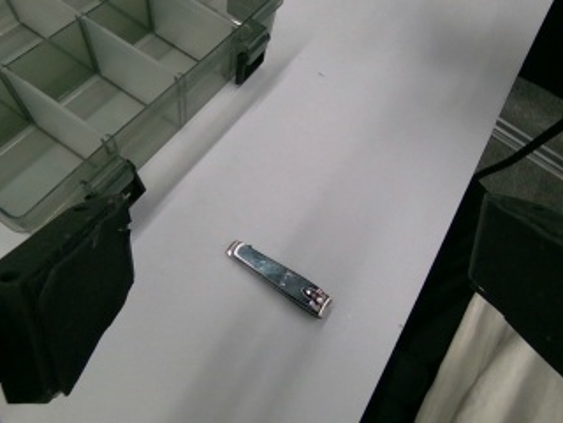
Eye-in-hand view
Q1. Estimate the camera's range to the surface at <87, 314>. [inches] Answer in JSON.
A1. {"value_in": 2.9}

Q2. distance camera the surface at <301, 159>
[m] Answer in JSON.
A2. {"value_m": 0.231}

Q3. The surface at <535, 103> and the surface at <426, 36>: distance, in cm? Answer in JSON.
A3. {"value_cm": 117.0}

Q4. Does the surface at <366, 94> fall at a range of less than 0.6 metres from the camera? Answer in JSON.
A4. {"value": true}

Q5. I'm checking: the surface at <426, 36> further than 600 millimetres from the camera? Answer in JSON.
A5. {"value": false}

